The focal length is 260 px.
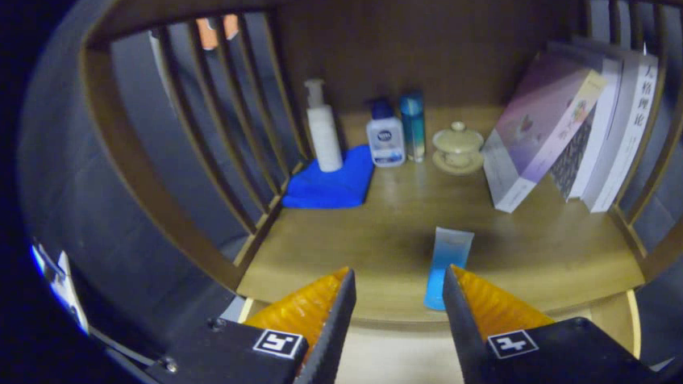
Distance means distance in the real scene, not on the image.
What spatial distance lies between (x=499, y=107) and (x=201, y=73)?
45.6 centimetres

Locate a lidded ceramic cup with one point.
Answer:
[458, 148]

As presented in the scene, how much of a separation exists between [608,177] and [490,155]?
0.675 ft

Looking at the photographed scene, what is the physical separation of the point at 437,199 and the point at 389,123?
6.14 inches

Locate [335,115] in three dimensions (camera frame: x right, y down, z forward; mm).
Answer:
(-16, -157, 456)

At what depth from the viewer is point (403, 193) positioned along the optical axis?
400 mm

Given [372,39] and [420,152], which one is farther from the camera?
[420,152]

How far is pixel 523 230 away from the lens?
0.881 feet

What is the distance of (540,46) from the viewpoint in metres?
0.256

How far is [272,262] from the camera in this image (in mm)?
340

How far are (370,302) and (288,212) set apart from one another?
0.732ft

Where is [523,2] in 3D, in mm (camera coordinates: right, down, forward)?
(257, -340, 214)

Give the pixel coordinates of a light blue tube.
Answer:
(440, 264)

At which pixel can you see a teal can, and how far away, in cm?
[412,125], 40.0 cm

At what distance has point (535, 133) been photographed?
249 millimetres

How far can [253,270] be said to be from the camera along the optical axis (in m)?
0.332

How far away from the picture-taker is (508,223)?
28.6 cm

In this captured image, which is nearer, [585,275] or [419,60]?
[585,275]

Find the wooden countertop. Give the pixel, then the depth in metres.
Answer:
(543, 254), 0.229 metres

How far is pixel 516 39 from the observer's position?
267mm

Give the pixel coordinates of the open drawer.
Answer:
[397,367]

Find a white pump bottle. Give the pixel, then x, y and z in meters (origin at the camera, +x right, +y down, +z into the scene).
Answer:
[323, 129], at (-0.033, -0.118, 0.426)

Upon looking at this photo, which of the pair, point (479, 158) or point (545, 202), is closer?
point (545, 202)
